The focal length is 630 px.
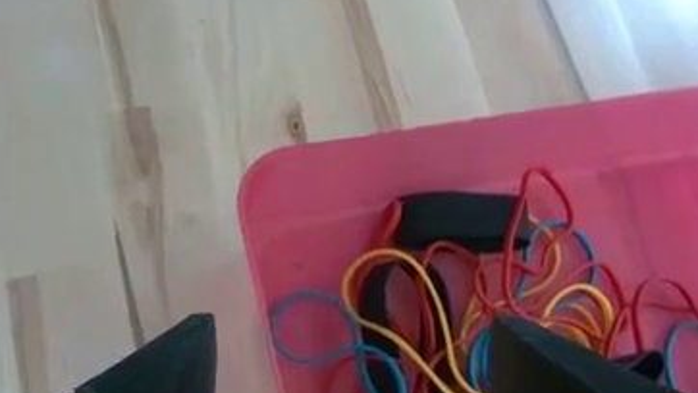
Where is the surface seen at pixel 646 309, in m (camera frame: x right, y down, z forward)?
(0.134, 0.051, 0.288)

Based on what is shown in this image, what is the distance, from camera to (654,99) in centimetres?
25.2

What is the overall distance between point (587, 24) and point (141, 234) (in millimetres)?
246

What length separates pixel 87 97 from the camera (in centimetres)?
26.8

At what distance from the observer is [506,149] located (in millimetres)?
256

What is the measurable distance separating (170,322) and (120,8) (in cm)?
14.6

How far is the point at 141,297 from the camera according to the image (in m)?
0.245

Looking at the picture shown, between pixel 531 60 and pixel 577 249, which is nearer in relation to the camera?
pixel 577 249

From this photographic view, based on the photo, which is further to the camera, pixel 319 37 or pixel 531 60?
pixel 531 60

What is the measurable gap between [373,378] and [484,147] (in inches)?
3.88

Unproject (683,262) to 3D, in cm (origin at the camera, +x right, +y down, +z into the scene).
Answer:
(15.5, 3.1, 30.0)

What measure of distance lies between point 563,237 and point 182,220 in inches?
6.68

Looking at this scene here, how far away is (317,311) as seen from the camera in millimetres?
257

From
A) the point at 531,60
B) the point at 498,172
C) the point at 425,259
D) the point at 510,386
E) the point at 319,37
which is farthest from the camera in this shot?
the point at 531,60

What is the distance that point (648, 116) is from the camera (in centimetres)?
26.7

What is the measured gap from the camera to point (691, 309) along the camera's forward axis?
292 millimetres

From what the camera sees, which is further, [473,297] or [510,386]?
[473,297]

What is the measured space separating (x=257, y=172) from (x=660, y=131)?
18.7cm

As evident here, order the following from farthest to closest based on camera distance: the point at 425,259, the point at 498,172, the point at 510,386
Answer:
1. the point at 498,172
2. the point at 425,259
3. the point at 510,386

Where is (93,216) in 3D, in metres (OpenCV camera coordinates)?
(-0.105, 0.008, 0.252)

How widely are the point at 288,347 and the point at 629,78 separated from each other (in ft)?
0.723

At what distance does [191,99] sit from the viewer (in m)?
0.278

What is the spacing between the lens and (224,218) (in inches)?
10.35
